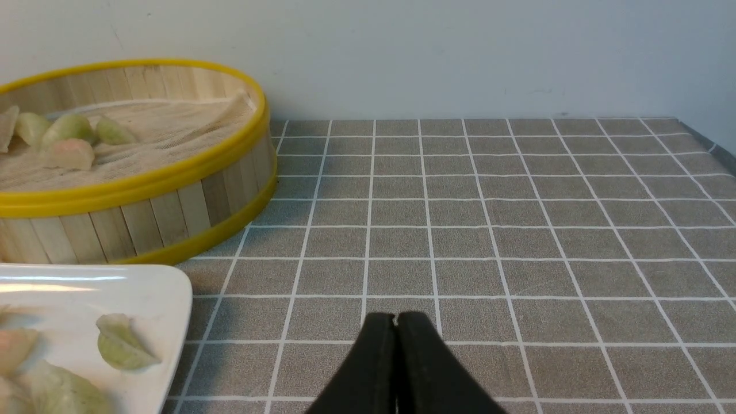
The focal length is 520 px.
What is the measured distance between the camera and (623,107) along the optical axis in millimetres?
574

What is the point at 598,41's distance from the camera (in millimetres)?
532

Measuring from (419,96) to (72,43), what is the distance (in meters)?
0.354

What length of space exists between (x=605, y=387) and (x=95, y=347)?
0.288m

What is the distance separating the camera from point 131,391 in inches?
10.95

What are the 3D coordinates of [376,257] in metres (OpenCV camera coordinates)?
(0.006, 0.033, 0.377)

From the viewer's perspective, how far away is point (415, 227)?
0.410 meters

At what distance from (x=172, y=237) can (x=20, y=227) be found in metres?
0.088

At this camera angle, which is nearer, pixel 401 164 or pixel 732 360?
pixel 732 360

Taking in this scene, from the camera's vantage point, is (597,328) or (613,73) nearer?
(597,328)

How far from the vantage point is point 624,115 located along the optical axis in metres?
0.579

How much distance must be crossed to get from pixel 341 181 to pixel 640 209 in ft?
0.824

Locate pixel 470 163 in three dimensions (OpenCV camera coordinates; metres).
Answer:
(0.097, -0.046, 0.493)

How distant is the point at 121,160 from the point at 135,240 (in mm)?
110

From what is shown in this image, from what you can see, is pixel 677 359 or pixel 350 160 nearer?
pixel 677 359

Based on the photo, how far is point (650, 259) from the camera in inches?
14.95

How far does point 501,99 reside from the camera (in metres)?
0.566

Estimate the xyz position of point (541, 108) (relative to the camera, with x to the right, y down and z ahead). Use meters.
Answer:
(0.191, -0.114, 0.574)

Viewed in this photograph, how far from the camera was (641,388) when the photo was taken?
28.8 cm

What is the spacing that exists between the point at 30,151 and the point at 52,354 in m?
0.215

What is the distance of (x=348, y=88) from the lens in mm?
554
